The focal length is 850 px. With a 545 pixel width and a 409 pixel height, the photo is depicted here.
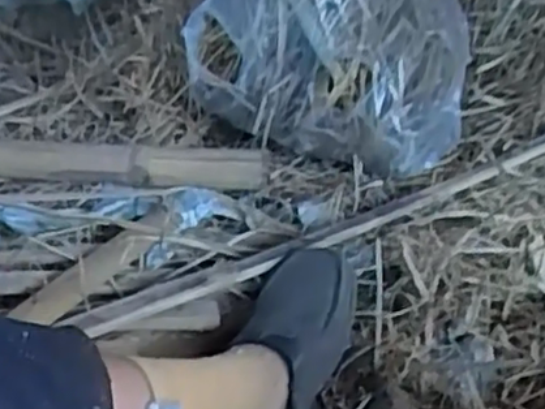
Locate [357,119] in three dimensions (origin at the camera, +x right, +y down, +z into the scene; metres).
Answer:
(0.088, -0.087, 0.904)

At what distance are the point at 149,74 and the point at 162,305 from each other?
14.05 inches

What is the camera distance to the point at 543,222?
873 millimetres

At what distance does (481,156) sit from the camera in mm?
938

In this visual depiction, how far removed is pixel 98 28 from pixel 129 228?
426mm

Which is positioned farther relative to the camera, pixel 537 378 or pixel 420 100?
pixel 420 100

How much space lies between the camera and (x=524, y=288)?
0.809 m

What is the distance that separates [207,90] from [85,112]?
16.6 cm

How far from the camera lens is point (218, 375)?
2.035ft

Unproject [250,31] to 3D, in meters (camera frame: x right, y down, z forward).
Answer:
(-0.023, -0.176, 0.907)

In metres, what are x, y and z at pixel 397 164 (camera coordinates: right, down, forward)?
(0.130, -0.040, 0.912)

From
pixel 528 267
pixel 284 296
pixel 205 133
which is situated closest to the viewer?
pixel 284 296

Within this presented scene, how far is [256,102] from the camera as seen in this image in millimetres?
928

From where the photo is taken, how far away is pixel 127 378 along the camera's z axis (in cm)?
57.7

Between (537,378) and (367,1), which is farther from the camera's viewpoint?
(367,1)

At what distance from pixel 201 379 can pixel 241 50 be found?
43.0 cm

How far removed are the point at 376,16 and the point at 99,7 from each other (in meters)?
0.440

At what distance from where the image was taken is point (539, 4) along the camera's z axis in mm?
1091

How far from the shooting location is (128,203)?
89.8cm

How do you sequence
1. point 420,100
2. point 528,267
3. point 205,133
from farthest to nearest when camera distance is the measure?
point 205,133, point 420,100, point 528,267

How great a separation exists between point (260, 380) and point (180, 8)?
1.662 ft

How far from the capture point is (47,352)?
0.535 meters

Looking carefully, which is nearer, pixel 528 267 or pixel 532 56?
pixel 528 267
